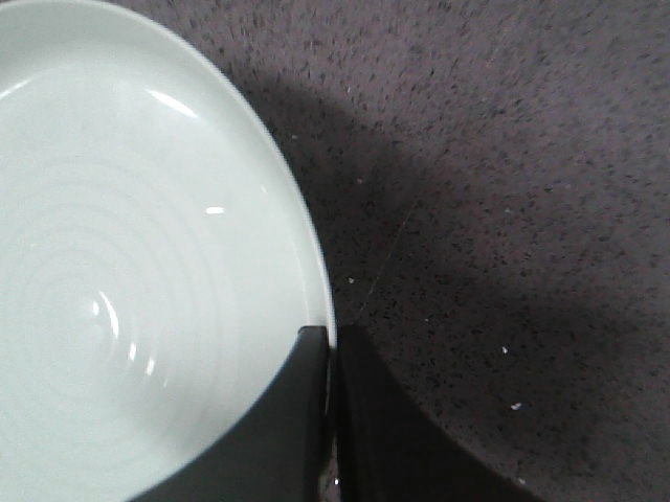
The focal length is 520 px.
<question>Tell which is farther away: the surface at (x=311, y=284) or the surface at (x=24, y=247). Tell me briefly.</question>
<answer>I think the surface at (x=24, y=247).</answer>
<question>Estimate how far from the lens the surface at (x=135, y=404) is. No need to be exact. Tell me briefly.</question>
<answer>Approximately 14 cm.</answer>
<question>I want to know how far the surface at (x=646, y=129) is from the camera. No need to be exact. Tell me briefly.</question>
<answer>Roughly 25 cm.</answer>
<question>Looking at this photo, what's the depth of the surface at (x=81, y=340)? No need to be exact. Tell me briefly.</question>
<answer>Its depth is about 14 cm.</answer>
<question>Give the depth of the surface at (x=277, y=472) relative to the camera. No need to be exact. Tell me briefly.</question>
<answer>That's 6 cm.</answer>
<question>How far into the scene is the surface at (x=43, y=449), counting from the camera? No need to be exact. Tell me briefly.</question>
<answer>That's 14 cm.</answer>
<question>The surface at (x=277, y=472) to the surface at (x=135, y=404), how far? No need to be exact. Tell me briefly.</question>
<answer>Estimated: 9 cm.</answer>
